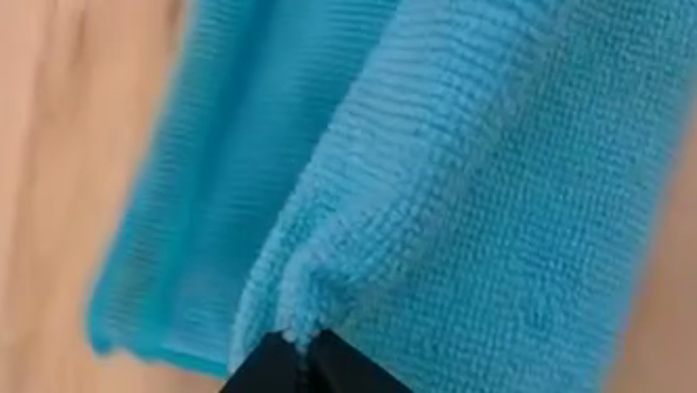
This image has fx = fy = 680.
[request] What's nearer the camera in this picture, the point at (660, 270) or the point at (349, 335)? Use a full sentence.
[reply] Between the point at (660, 270) and the point at (349, 335), the lens is nearest to the point at (349, 335).
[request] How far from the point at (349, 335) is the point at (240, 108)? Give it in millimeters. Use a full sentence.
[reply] The distance separating the point at (240, 108) and the point at (349, 335) is roughly 65 millimeters.
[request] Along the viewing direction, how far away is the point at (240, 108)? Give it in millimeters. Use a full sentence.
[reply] Seen from the camera, the point at (240, 108) lies at a depth of 165 millimeters.
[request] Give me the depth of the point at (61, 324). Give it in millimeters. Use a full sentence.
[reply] In camera coordinates, the point at (61, 324) has a depth of 167 millimeters.
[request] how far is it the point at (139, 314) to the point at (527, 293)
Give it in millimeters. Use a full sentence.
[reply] As the crow flies, the point at (139, 314) to the point at (527, 293) is 89 millimeters.
